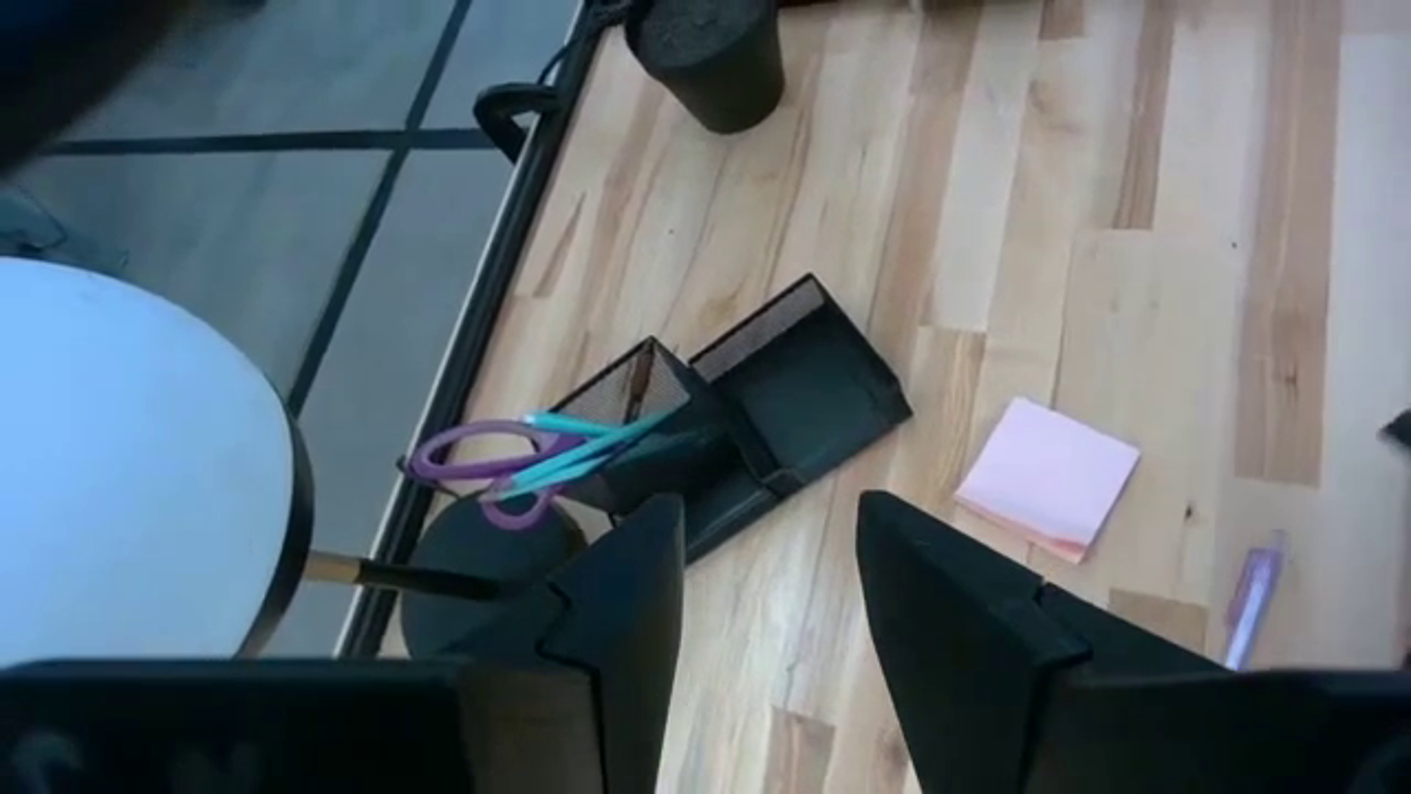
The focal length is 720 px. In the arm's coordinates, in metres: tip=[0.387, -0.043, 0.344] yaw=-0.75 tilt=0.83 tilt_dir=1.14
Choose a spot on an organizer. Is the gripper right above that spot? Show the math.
Organizer: at (785, 395)
Going straight down, the gripper lands at: (929, 671)
Error right in the image: about -0.073 m
Error up in the image: about 0.183 m
Image right, in the arm's axes = (cos(yaw), sin(yaw)) = (cos(-0.75), sin(-0.75)) = (0.732, -0.682)
Image up, in the arm's axes = (-sin(yaw), cos(yaw)) = (0.682, 0.732)
Move = error right * image right + error up * image up = -0.073 * (0.732, -0.682) + 0.183 * (0.682, 0.732) = (0.071, 0.184) m
Target = tip + move = (0.387, -0.043) + (0.071, 0.184) = (0.458, 0.141) m
Length of the move = sqrt(0.071^2 + 0.184^2) = 0.197 m
Lined up (within 0.02 m)? 0.197 >= 0.02, so no
